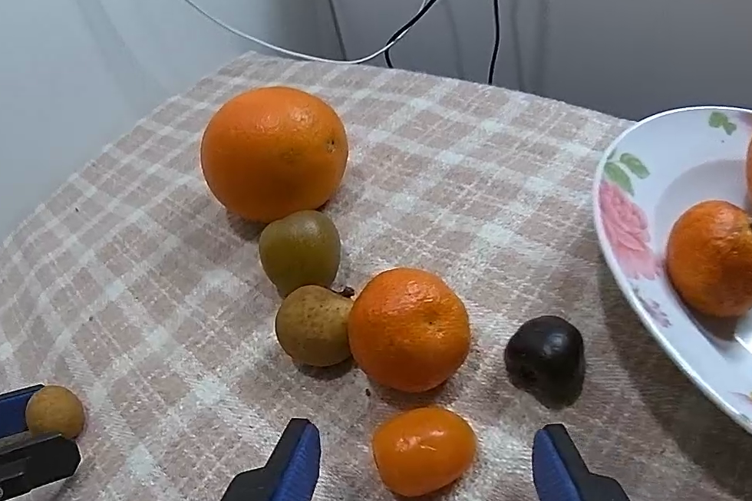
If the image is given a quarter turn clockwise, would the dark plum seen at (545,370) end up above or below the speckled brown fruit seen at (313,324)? Below
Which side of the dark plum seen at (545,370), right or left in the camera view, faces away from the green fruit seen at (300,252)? Right
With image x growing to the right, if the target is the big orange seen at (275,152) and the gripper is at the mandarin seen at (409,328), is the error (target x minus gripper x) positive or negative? Negative
